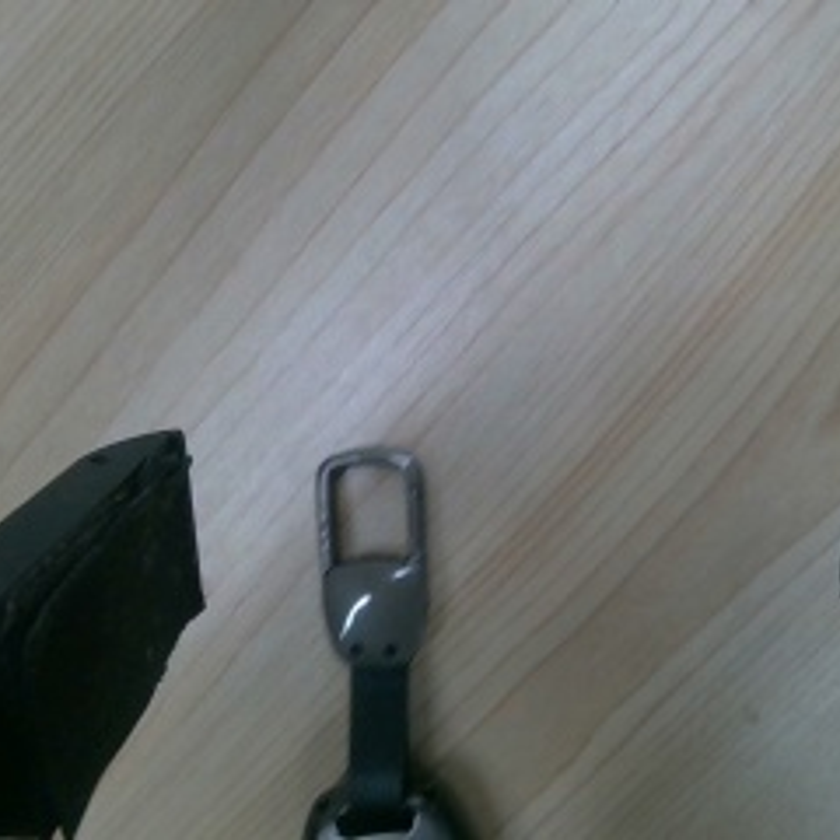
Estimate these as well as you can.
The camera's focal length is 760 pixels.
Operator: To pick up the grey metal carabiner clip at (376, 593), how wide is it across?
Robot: 2.1 centimeters
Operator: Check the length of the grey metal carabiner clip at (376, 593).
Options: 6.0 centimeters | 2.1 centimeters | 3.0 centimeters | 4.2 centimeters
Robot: 4.2 centimeters
